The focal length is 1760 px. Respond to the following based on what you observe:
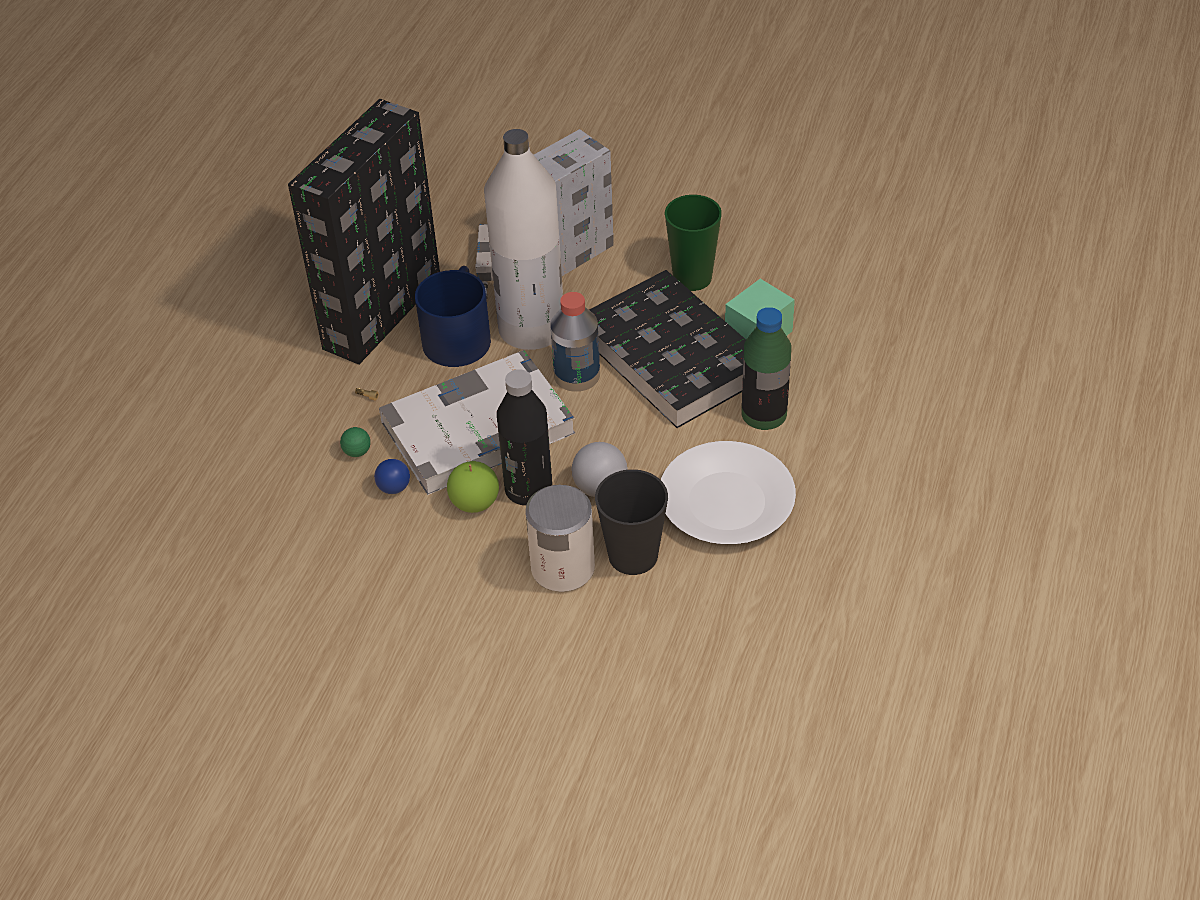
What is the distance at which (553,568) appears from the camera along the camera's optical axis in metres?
1.984

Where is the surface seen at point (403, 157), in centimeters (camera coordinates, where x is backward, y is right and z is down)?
(-218.8, -24.5, -36.4)

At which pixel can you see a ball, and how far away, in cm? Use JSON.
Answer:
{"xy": [596, 465], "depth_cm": 206.6}

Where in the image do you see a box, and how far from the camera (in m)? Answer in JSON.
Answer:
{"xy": [581, 196], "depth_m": 2.311}

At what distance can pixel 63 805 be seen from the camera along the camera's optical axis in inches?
72.84

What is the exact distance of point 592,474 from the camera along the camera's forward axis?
2.067 meters

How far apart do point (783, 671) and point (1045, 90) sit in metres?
1.139

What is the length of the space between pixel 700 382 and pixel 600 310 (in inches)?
7.23

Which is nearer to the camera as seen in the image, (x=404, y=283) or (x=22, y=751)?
(x=22, y=751)

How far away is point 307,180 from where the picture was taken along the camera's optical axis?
2.097 m

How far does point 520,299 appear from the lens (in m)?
2.223

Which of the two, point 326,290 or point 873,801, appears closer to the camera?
point 873,801

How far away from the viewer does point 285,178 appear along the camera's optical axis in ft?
8.338

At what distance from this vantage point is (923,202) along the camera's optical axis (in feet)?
8.072

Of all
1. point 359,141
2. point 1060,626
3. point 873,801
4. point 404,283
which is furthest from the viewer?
point 404,283

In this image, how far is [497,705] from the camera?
1917 mm

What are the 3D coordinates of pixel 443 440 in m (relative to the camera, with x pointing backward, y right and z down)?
(-2.146, -0.191, -0.012)

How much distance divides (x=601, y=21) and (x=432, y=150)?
401 mm

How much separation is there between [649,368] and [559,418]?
0.137 meters
